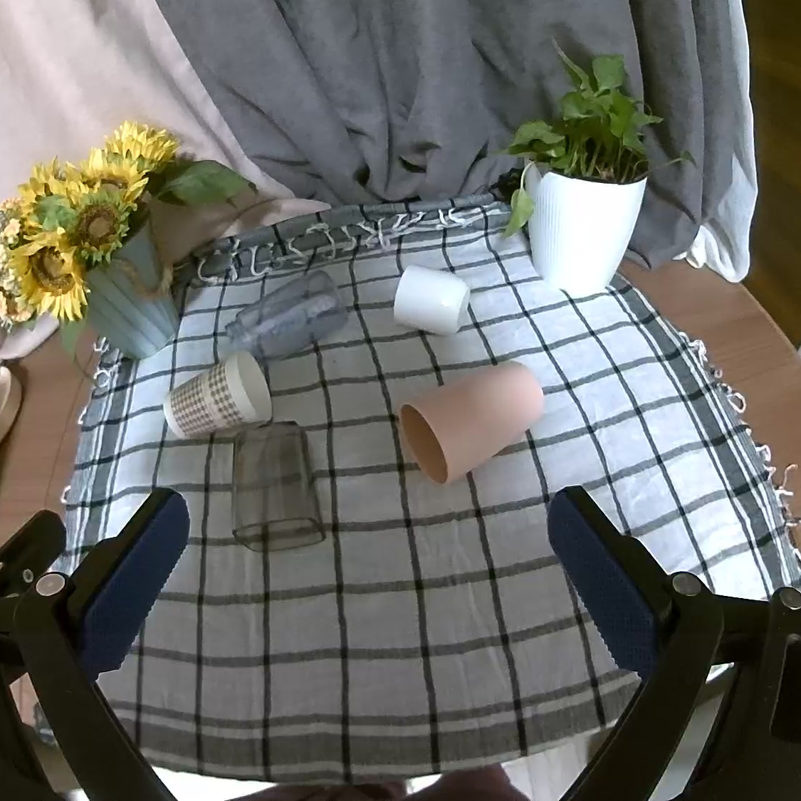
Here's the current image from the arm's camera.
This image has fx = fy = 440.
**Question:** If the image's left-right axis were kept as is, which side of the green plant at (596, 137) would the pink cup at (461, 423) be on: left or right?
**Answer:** left

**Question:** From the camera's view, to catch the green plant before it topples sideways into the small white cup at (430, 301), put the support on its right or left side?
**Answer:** left

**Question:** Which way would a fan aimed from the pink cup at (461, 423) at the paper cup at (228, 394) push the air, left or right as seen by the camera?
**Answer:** left

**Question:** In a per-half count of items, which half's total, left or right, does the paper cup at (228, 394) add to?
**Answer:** left

